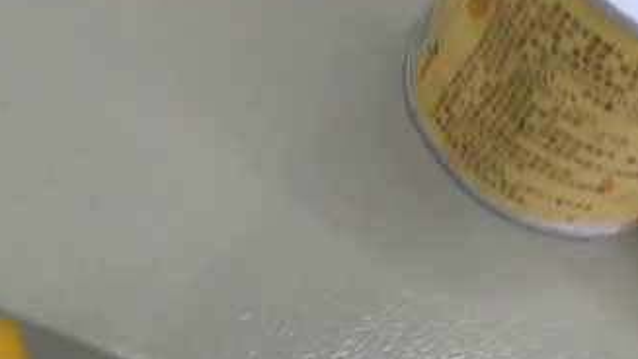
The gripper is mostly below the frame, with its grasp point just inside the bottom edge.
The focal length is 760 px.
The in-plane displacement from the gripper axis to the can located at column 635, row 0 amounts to 4.0 centimetres right and 2.5 centimetres up.
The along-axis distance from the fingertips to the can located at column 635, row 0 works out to 5.5 centimetres.
